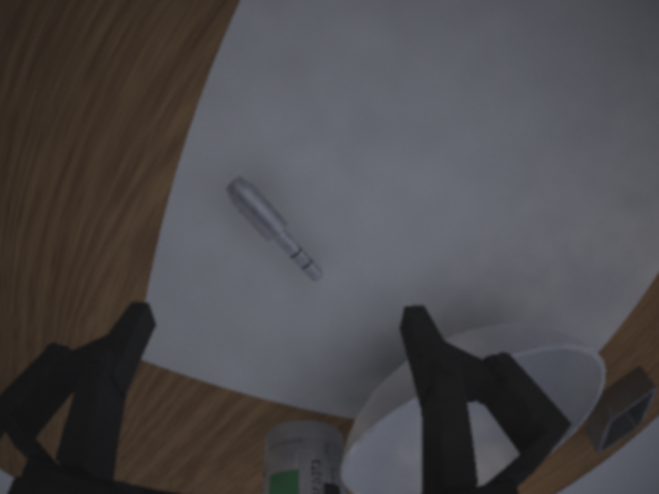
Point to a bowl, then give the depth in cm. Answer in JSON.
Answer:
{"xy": [400, 437], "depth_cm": 22.5}

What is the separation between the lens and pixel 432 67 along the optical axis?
128 mm

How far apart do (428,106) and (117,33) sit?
134 millimetres

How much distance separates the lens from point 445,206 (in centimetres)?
15.8

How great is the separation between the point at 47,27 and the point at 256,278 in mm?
160

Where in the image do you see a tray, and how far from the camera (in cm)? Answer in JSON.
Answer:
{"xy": [615, 405], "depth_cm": 24.8}

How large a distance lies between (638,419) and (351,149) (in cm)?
45.7

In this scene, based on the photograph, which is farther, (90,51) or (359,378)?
(359,378)

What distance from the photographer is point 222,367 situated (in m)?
0.197

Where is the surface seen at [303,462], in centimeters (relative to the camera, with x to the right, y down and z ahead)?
(-1.5, 13.8, 19.9)

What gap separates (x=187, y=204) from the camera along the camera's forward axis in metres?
0.148

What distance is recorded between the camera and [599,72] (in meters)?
0.128

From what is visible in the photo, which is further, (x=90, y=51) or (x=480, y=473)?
(x=480, y=473)

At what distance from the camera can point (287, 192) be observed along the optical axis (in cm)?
14.9

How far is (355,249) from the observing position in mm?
165

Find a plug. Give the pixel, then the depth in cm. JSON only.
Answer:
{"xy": [269, 222], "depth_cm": 14.3}

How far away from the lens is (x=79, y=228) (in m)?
0.149

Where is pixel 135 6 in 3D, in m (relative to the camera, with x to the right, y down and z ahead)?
(-0.077, -0.098, 0.105)
